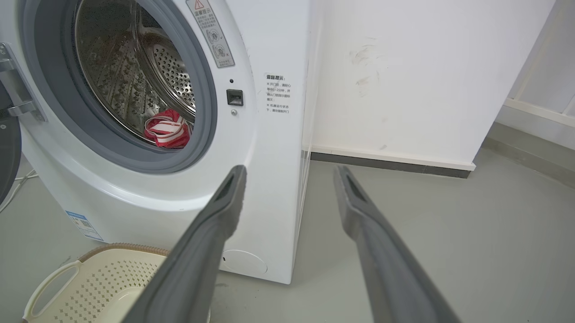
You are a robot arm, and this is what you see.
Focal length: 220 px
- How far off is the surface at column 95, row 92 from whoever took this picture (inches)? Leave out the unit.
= 18.1
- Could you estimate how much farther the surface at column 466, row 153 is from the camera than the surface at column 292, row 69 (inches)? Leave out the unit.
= 23.9
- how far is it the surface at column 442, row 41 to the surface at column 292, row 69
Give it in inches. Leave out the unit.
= 27.9
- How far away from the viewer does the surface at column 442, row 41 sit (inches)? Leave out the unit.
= 26.9
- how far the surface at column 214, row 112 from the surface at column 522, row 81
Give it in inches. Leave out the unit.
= 58.6
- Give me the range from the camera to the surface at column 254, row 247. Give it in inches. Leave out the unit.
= 18.5
